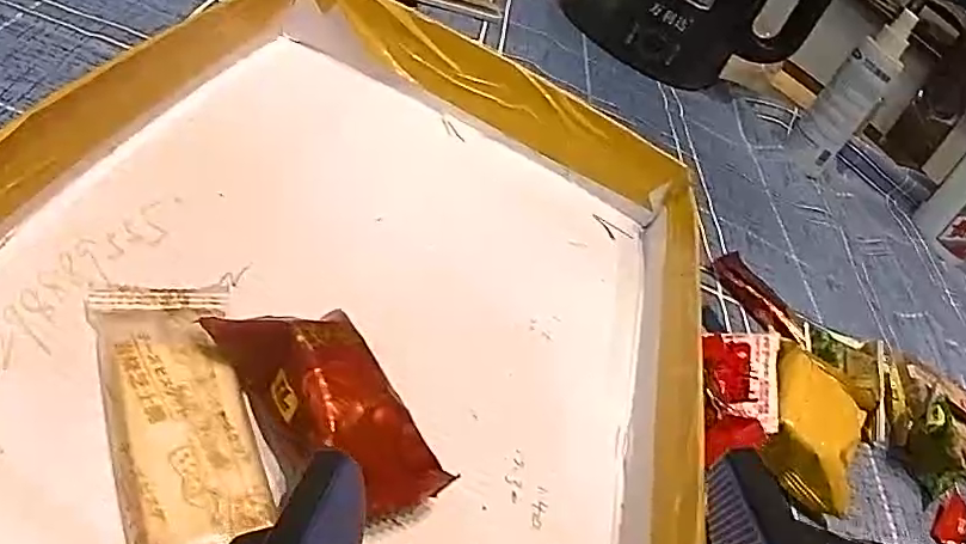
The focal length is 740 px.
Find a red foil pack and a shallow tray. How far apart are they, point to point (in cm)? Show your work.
Red foil pack: pixel (333, 398), depth ≈ 17.8 cm
Shallow tray: pixel (488, 75), depth ≈ 36.8 cm
Gap across the image ≈ 13.5 cm
Depth gap = 36.8 - 17.8 = 19.0 cm
Distance = √(gap across the image² + depth gap²) = √(13.5² + 19.0²) = 23.3 cm
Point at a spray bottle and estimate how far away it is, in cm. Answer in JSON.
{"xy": [859, 75], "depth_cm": 56.6}
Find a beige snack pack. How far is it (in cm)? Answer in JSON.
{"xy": [178, 434], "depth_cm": 17.0}
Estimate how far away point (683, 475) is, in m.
0.219
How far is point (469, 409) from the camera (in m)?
0.242
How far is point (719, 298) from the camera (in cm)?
38.3
